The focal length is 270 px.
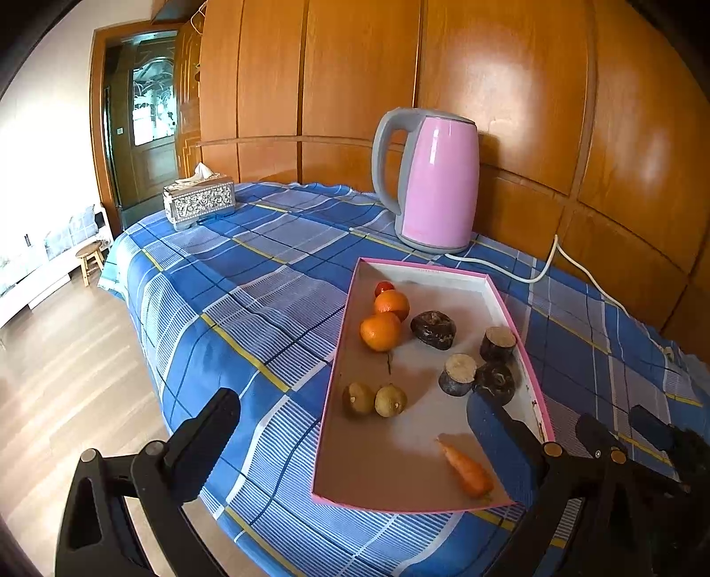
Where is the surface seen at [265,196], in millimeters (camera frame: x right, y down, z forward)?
(-253, -324, 709)

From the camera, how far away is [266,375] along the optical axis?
0.804 ft

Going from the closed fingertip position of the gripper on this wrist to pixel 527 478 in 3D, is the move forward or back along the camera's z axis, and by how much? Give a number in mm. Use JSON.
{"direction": "back", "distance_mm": 75}

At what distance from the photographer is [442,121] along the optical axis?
1.085 feet

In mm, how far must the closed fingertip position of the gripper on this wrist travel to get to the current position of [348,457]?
95

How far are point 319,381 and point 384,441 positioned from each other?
0.267ft

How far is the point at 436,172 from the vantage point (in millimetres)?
380

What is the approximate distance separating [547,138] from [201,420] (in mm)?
659

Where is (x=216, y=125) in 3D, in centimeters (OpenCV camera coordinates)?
(-62.5, -84.0, 92.1)

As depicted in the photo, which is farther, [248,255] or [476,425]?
[248,255]

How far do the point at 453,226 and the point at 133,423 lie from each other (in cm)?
110.6

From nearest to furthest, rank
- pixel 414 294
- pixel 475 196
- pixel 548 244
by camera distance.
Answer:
pixel 414 294 < pixel 475 196 < pixel 548 244

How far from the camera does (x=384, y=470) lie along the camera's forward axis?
178 millimetres

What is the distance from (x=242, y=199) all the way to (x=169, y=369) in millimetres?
572

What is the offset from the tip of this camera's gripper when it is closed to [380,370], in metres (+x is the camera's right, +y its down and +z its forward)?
(0.026, 0.023, 0.124)

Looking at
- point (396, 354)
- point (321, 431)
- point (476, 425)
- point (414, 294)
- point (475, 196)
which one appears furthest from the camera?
point (475, 196)

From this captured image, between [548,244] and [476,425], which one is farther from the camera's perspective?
[548,244]

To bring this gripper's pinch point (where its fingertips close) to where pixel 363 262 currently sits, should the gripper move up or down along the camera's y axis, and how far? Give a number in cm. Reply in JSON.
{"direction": "up", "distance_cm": 9.9}

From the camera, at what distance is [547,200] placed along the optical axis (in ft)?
1.43

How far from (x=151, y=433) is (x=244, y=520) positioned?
0.76 metres

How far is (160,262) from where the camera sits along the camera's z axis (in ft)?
1.35

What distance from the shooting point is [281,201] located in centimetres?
67.2

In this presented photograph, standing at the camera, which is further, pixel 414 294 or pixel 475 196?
pixel 475 196

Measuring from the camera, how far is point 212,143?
3.241 ft

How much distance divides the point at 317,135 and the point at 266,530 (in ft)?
2.92

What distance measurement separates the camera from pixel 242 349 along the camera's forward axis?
0.27 metres

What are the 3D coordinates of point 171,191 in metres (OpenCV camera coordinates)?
(-0.414, -0.269, 0.481)
